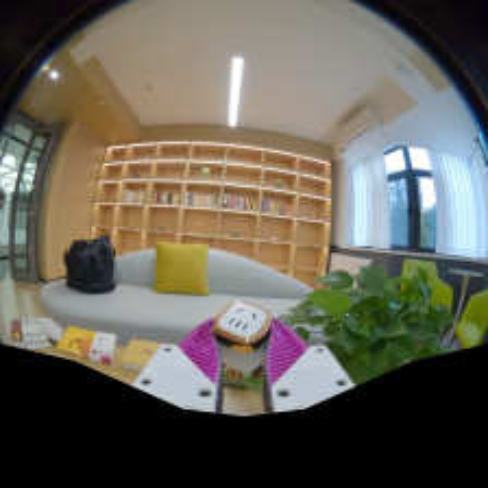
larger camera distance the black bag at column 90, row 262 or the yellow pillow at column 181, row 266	yellow pillow
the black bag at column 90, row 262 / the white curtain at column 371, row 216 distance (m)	3.233
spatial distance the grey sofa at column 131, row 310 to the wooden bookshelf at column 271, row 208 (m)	2.480
